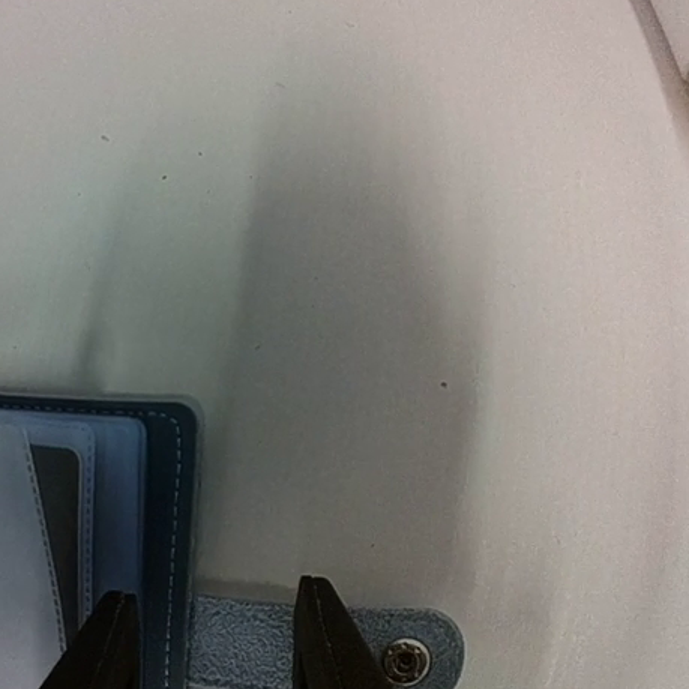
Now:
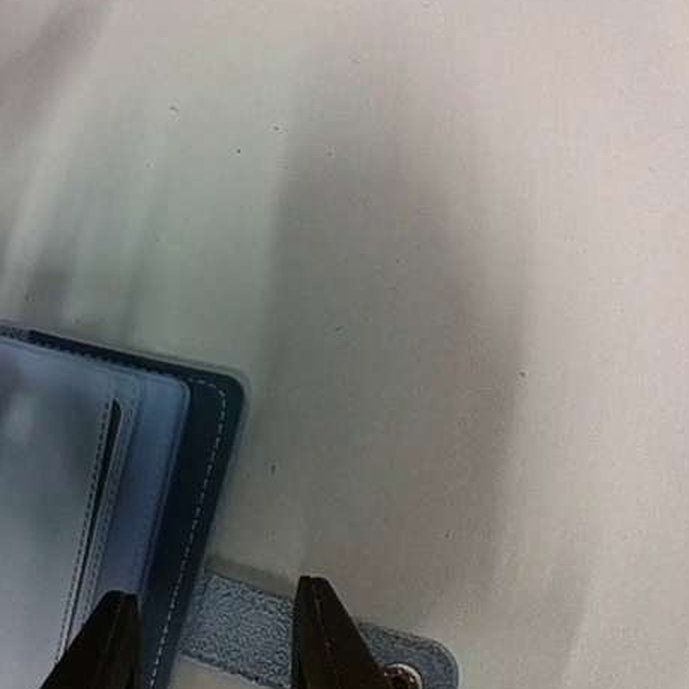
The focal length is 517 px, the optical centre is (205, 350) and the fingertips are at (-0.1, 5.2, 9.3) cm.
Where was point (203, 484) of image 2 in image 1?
[173, 511]
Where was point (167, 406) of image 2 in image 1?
[125, 445]
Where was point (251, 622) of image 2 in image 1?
[246, 635]
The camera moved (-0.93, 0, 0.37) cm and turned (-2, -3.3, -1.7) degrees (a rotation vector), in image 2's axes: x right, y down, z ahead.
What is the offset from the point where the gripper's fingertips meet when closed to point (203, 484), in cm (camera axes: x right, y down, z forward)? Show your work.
Match in image 1: (173, 511)
Lens distortion: small
Without the rotation = (173, 511) rotated by (2, 3.3, 1.7) degrees = (199, 491)
Parallax in y = 491 − 484 = 7 px, too small to triangulate
Depth by eye ≈ 10.7 cm
Right of the camera = (x − centre x) × depth ÷ focal length = (203 − 205) × 10.7 ÷ 517 = 0.0 cm
Down from the camera = (y − centre y) × depth ÷ focal length = (484 − 350) × 10.7 ÷ 517 = 2.8 cm
Offset = (right, down, depth) − fingertips = (0.0, 2.8, 10.7) − (-0.1, 5.2, 9.3) = (0.1, -2.4, 1.4) cm
Between the fingers? no
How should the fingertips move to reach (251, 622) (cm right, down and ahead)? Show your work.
Match in image 1: (246, 635)
Lens distortion: too large to triangulate
Depth by eye ≈ 10.1 cm
Right of the camera ≈ 1.0 cm
Down from the camera ≈ 5.9 cm
Offset = (right, down, depth) − fingertips = (1.0, 5.9, 10.1) − (-0.1, 5.2, 9.3) = (1.1, 0.7, 0.8) cm
Between the fingers? yes
